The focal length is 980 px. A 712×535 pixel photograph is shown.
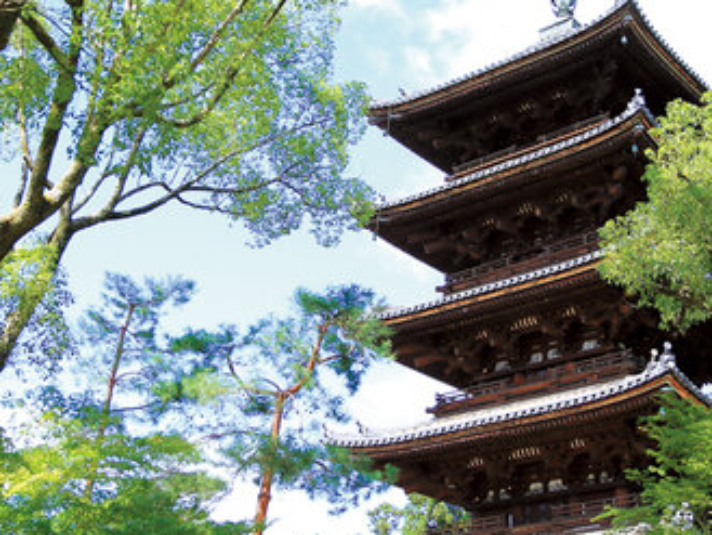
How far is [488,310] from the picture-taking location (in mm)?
15698

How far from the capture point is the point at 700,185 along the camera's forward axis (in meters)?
11.6

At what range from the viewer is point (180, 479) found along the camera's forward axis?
488 inches

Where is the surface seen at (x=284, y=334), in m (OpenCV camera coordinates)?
(-1.40, 1.32, 19.52)

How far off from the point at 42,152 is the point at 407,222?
11064 mm

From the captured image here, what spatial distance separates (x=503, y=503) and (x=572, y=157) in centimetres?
552

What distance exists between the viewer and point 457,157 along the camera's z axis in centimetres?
1908

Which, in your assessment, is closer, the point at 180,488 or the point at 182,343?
the point at 180,488

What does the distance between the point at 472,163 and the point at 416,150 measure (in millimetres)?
1771

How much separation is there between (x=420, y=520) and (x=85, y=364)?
11.8 m

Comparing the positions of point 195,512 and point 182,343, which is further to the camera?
point 182,343

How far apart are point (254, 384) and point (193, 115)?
11.3 m

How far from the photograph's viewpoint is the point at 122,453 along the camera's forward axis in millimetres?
7090

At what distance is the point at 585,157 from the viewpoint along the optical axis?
1545cm

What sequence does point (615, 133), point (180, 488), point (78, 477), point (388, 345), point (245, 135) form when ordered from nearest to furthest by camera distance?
point (78, 477) < point (245, 135) < point (180, 488) < point (615, 133) < point (388, 345)

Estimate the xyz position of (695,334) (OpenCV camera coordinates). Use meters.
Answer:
(5.40, 1.06, 15.39)

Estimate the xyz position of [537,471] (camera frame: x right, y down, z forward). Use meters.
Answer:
(2.74, 3.05, 14.72)

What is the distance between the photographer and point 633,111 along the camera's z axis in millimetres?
14514

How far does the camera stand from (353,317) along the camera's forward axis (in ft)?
64.8

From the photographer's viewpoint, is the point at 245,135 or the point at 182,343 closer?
the point at 245,135

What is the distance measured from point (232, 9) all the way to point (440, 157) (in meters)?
11.1

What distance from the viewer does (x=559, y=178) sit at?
1627 cm

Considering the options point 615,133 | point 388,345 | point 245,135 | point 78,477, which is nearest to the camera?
point 78,477
